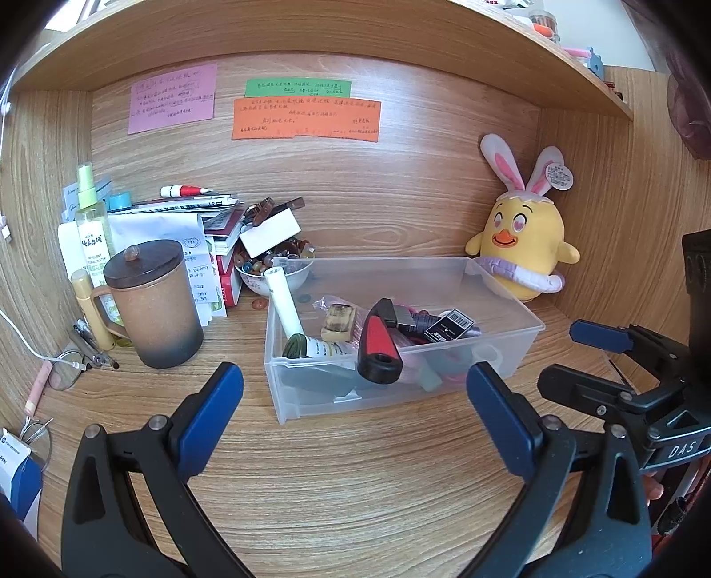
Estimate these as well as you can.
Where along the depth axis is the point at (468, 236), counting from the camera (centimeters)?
I'd estimate 47.7 cm.
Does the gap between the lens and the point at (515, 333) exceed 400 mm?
No
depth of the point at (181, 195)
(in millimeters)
Estimated at 318 mm.
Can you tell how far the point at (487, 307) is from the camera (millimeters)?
Around 317 mm.
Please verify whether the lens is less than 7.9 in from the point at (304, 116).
No
